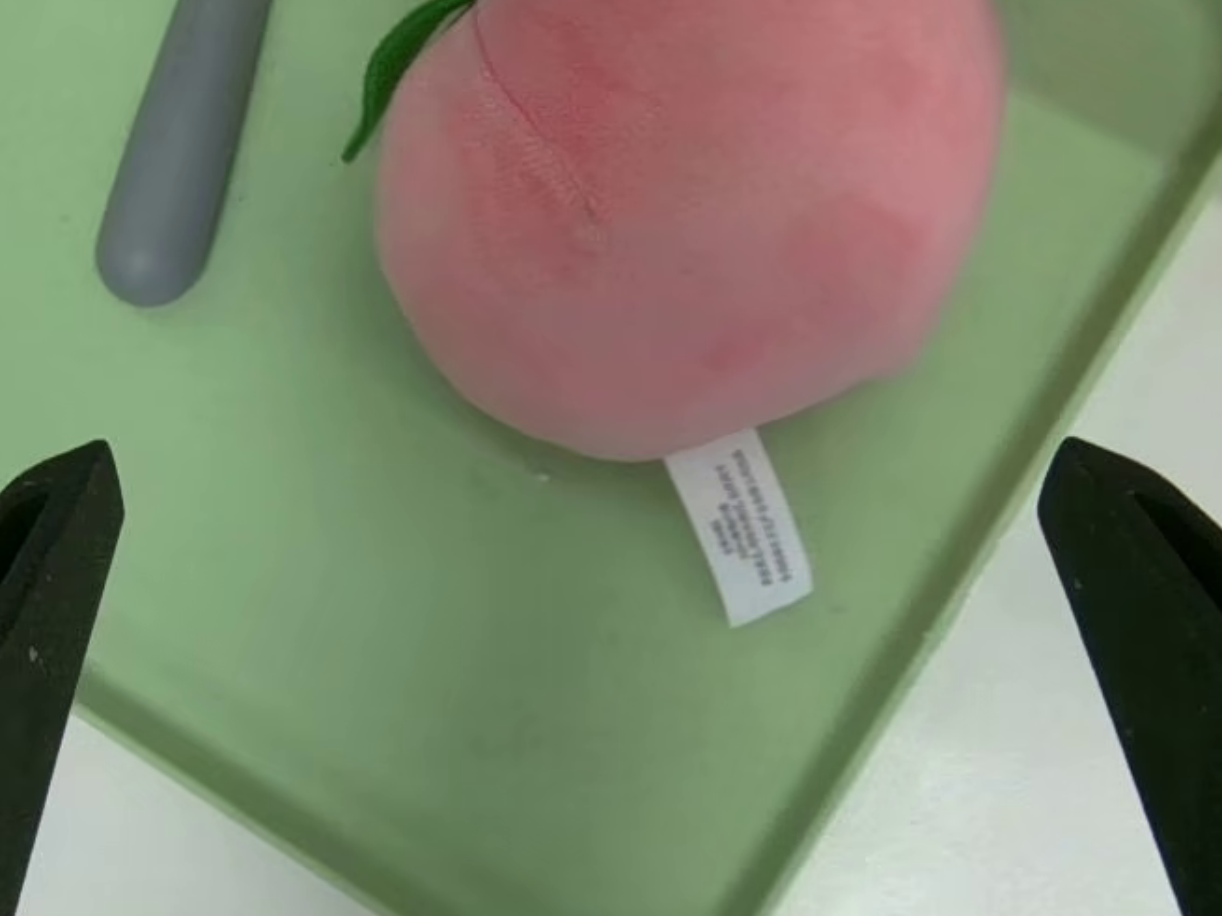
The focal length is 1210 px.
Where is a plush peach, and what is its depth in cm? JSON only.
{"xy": [698, 116], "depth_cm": 18.8}
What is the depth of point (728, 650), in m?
0.267
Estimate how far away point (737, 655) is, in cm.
26.6
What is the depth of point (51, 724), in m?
0.101
